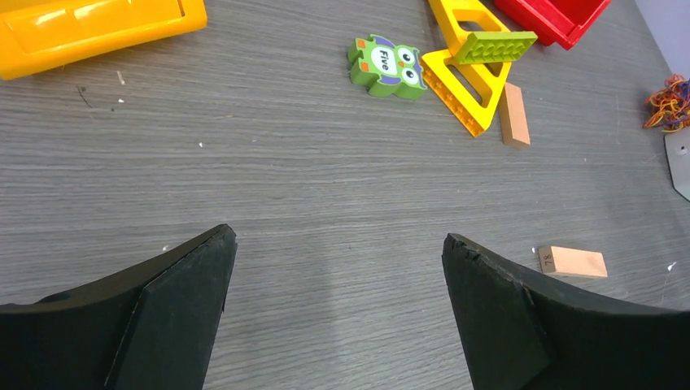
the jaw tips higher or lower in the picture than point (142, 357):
Higher
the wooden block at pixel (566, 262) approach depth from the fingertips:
0.080m
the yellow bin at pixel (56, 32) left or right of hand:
Left
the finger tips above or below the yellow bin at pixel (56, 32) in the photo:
Below
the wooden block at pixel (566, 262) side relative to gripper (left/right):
Right
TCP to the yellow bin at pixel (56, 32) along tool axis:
0.107m
